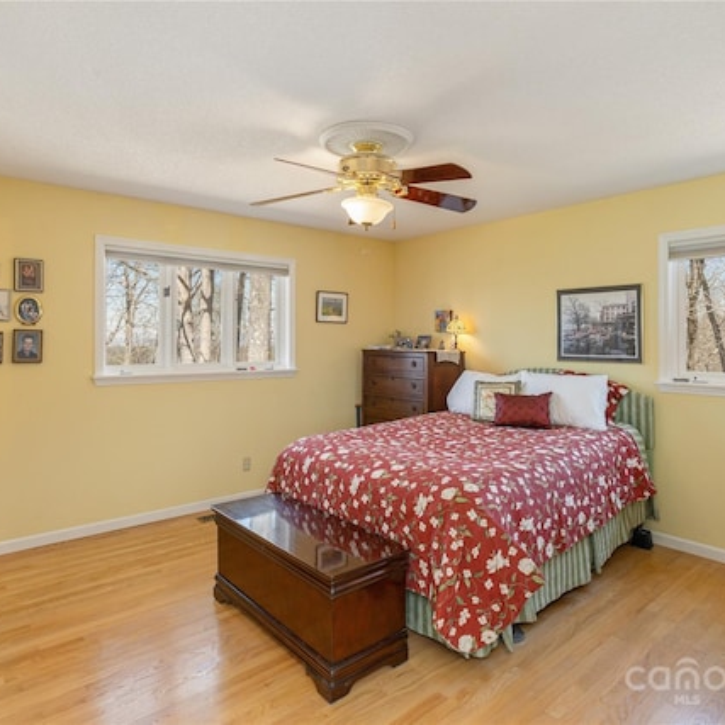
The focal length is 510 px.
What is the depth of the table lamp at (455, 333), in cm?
468.8
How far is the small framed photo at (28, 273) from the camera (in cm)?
335.9
